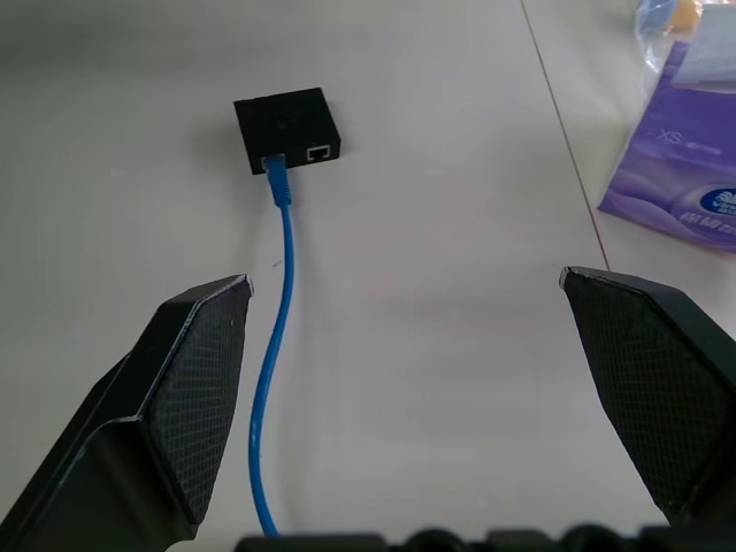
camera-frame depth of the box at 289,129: 28cm.
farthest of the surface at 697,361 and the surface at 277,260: The surface at 277,260.
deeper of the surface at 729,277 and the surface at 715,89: The surface at 729,277.
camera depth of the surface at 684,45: 23cm.
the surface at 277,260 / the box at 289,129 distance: 9cm.
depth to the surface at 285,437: 21cm.
